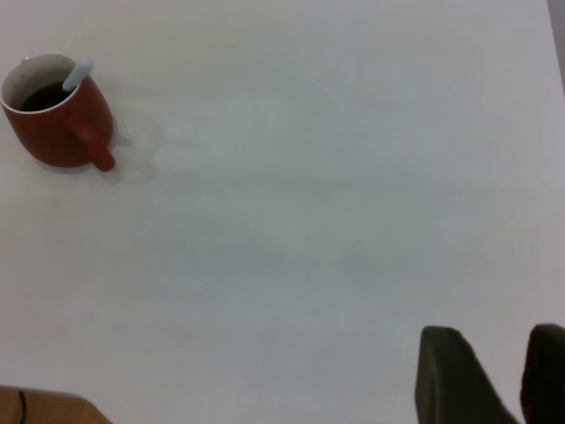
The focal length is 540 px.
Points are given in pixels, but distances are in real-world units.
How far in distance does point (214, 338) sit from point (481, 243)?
27.1cm

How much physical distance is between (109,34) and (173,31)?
77 mm

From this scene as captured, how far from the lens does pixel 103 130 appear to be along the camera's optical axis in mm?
564

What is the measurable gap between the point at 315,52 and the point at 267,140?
14.3 centimetres

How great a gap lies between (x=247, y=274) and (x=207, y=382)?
0.340 ft

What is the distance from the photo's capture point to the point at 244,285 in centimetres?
50.3

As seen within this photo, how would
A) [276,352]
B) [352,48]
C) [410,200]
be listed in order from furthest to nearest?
1. [352,48]
2. [410,200]
3. [276,352]

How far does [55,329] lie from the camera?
484 millimetres

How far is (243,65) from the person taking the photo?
25.13 inches

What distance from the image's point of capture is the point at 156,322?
486mm

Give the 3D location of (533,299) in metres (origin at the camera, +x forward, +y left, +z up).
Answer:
(0.497, -0.235, -0.076)

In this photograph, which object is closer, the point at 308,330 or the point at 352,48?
the point at 308,330

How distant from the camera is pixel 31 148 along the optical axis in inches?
21.63

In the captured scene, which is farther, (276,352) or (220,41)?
(220,41)

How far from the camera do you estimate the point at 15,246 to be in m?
0.53

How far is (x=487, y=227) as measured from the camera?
53.3 centimetres

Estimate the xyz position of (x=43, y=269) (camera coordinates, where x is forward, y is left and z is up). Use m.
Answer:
(0.512, 0.221, -0.050)

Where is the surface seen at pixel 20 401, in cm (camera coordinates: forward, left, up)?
(45.4, 21.5, -15.5)

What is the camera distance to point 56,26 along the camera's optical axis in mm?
669

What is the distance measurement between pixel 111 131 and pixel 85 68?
0.264ft

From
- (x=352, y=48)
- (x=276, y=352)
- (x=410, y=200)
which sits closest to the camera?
(x=276, y=352)

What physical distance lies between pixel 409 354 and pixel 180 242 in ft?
0.78

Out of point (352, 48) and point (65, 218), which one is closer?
point (65, 218)
